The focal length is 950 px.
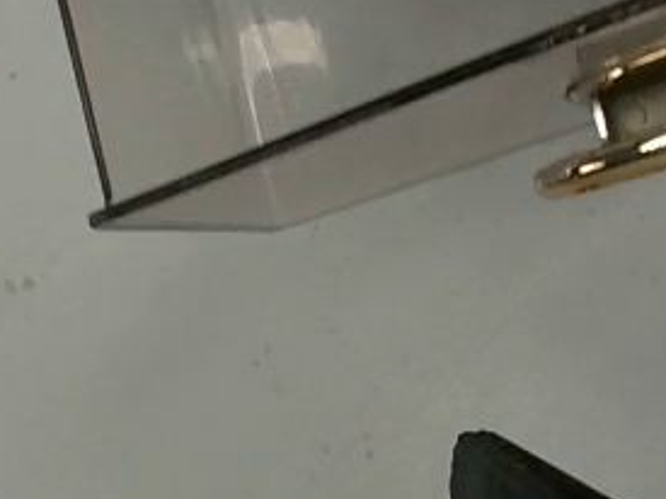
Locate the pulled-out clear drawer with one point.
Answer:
[393,23]

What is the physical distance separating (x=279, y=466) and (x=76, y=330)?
11.5 cm

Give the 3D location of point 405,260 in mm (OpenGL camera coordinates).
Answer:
(26, -5, -360)

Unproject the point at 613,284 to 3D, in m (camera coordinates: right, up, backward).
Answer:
(0.093, -0.013, -0.332)

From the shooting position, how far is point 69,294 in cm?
42.0

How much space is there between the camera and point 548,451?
13.25 inches

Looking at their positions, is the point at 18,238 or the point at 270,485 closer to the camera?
the point at 270,485

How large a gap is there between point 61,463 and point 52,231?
0.107 meters

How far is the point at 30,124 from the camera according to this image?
1.414 ft

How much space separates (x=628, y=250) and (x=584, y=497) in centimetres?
23.0

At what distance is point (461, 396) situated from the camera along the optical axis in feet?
1.147

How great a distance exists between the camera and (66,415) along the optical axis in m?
0.417

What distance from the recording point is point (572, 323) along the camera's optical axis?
13.24 inches

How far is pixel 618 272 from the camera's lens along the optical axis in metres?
0.332

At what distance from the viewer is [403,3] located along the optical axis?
0.355 meters

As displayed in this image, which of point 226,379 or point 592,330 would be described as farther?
point 226,379

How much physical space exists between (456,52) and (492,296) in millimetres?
87
